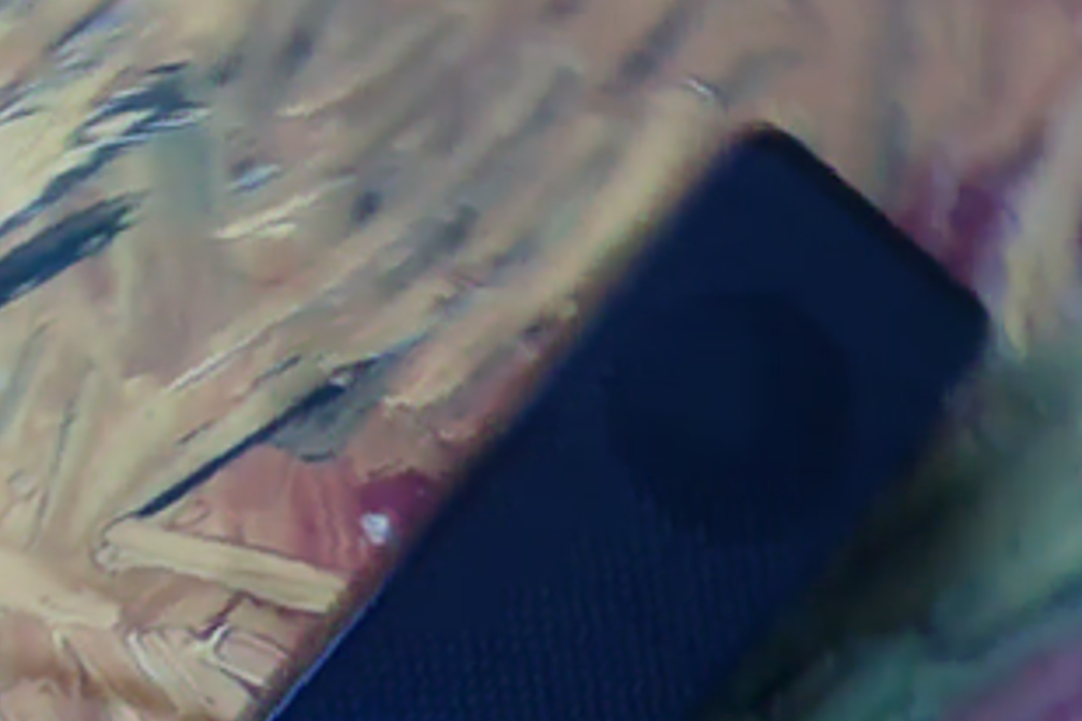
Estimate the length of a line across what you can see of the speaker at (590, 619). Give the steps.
Actual size ≈ 5.7 cm
Edges: (449, 498), (699, 712)
Size in pixels = √((699 − 449)² + (712 − 498)²) = 329 px
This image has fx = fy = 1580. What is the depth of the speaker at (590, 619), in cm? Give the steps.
Depth = focal length × actual size / size in pixels = 1580 × 5.7 / 329 = 27.4 cm
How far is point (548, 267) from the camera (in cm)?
33.3
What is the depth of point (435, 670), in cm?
27.2
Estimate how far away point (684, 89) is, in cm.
33.5
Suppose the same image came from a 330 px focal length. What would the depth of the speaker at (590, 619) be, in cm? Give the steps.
Depth = focal length × actual size / size in pixels = 330 × 5.7 / 329 = 5.7 cm
